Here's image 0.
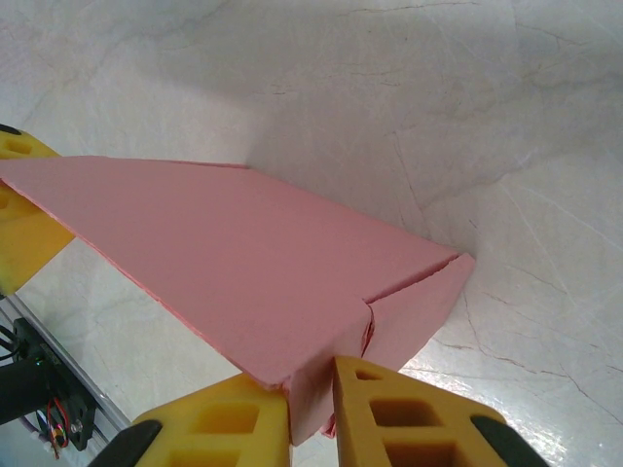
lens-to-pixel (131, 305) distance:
0.354 meters
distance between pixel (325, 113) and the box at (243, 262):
0.132 meters
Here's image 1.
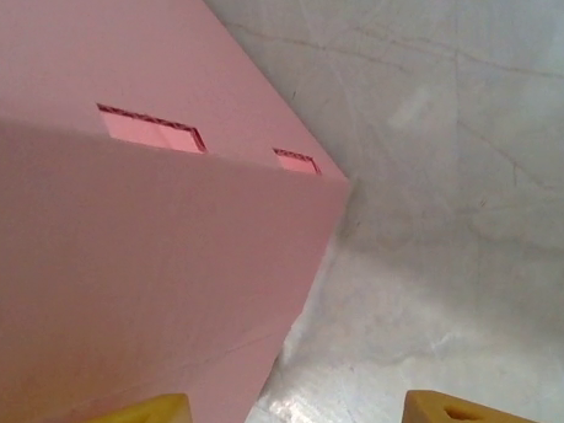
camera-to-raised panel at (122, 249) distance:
0.069 meters
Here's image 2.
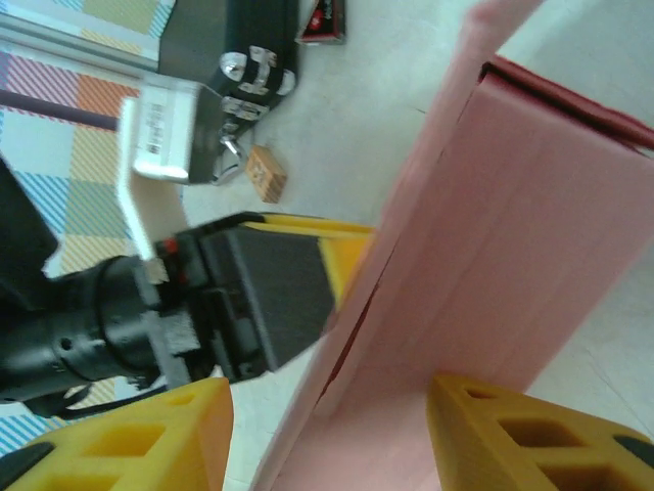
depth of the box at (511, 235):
0.076 meters
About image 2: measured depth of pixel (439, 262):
0.077 meters
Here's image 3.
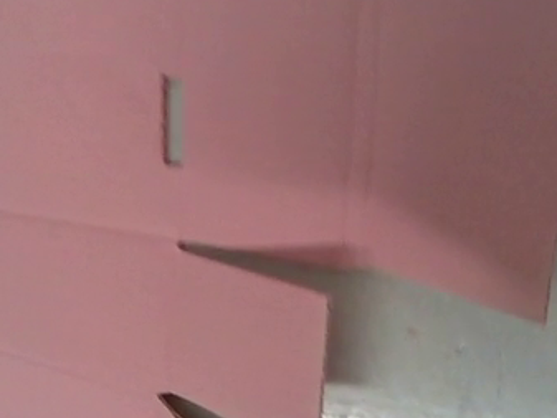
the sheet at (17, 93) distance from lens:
0.168 meters
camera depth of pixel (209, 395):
0.160 meters
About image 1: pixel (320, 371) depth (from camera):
0.142 meters
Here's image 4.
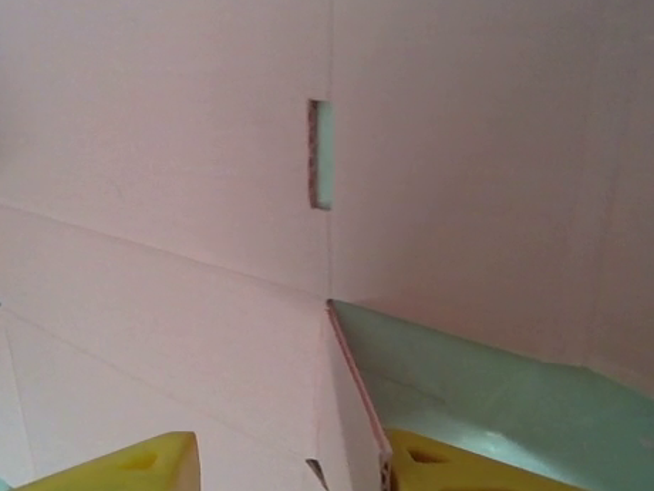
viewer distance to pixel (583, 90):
0.078 meters
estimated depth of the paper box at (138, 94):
0.127 meters
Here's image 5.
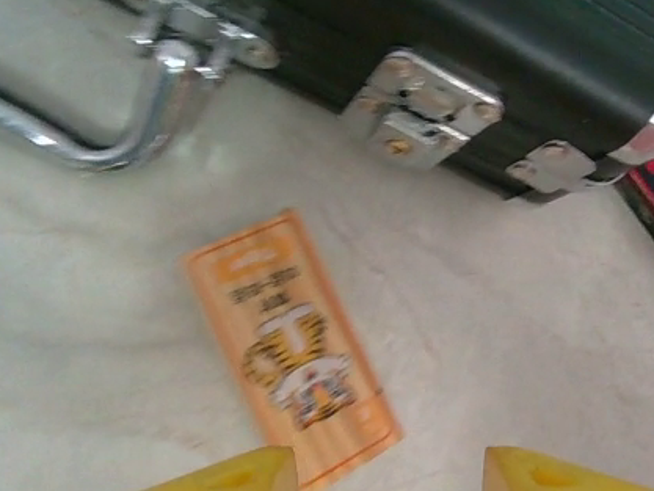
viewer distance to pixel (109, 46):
0.157 meters
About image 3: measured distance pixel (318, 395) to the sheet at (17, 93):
0.108 meters
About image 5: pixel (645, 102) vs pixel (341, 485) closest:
pixel (645, 102)
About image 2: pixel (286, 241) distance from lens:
0.153 meters
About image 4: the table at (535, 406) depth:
0.094 meters
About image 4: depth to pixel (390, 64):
0.092 meters
